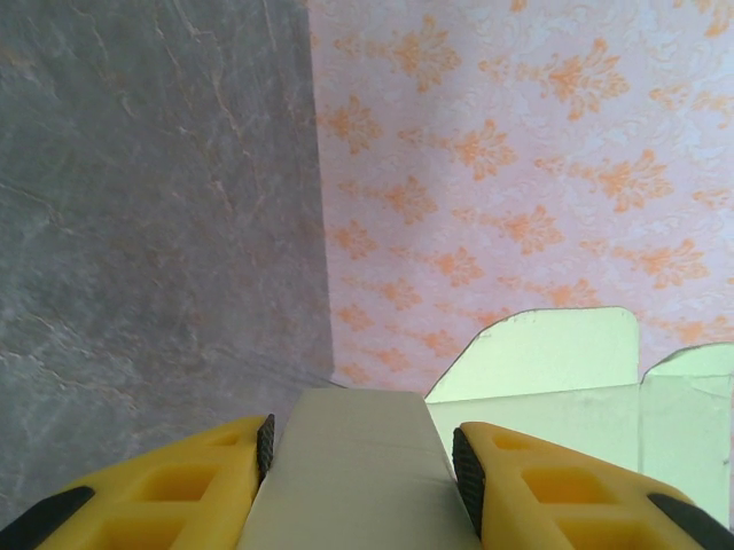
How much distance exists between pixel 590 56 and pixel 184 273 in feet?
1.064

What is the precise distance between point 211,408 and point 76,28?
302mm

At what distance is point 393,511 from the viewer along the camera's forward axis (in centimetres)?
7.3

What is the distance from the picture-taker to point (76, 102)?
0.201 metres

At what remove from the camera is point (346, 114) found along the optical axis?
420 millimetres

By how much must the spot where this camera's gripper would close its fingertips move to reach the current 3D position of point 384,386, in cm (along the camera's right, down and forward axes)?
(3.7, 14.4, 63.7)

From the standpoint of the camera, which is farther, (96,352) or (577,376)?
(96,352)

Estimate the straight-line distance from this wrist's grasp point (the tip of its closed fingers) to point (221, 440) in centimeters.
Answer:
3.0

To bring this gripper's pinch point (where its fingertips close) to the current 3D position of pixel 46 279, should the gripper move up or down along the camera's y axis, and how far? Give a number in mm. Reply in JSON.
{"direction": "up", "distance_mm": 33}

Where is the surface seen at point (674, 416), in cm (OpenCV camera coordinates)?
(13.0, 5.8, 18.5)

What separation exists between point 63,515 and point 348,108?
404 mm

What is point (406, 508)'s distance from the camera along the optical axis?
0.074 metres

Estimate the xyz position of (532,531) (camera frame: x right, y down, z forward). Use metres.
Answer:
(0.021, 0.032, 0.056)

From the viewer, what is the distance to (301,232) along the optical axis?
0.472m

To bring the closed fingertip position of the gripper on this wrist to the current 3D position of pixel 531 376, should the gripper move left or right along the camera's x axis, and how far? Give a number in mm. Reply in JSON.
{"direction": "right", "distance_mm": 60}

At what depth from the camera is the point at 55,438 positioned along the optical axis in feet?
0.795

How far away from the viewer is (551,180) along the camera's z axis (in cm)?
39.3

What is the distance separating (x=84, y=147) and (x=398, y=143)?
0.277 metres

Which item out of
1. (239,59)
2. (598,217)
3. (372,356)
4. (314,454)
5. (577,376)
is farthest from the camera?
(372,356)

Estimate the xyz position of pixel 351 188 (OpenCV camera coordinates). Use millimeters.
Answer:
(-10, -93, 479)

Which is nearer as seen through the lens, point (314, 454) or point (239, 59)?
point (314, 454)

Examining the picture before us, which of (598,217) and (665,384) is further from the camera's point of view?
(598,217)

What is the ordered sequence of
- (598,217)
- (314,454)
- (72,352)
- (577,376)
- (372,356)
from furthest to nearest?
(372,356)
(598,217)
(72,352)
(577,376)
(314,454)

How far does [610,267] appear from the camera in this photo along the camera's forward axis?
1.404 ft

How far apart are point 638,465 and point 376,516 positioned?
16.3 centimetres

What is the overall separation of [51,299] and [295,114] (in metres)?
0.247

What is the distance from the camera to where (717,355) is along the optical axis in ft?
0.591
